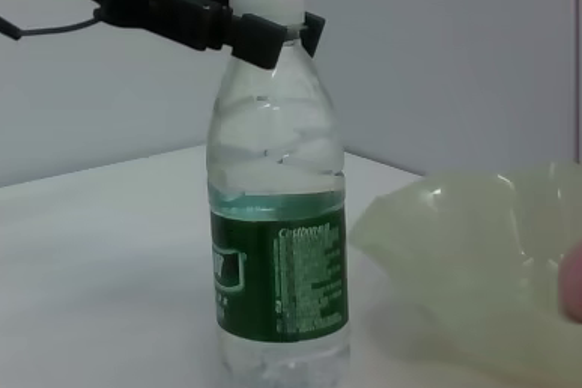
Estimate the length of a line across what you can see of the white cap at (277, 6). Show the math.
True size ≈ 3.1 cm
Endpoints: (234, 9), (305, 5)
Size in pixels = √((305 − 234)² + (9 − 5)²) = 71 px
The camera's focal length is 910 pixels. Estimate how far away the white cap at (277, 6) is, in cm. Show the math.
Distance = focal length × true size ÷ size in pixels = 910 × 3.1 ÷ 71 = 39.7 cm
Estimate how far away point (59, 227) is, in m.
0.73
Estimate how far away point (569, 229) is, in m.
0.55
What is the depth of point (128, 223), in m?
0.73
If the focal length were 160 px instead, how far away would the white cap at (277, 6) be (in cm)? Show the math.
Distance = focal length × true size ÷ size in pixels = 160 × 3.1 ÷ 71 = 7.0 cm
